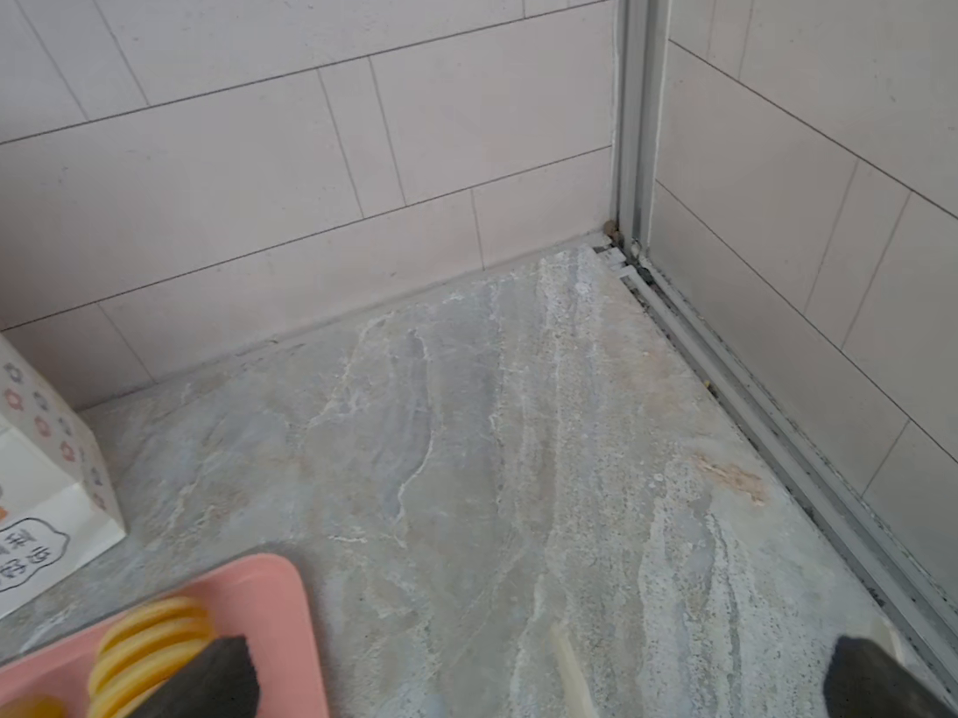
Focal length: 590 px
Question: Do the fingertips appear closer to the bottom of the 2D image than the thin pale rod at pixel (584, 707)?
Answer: no

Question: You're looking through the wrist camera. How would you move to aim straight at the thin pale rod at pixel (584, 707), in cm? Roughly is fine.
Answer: right by 3; down by 22

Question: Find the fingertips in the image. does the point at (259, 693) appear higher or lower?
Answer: lower

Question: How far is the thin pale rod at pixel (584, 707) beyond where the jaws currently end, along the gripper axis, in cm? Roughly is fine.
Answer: 14

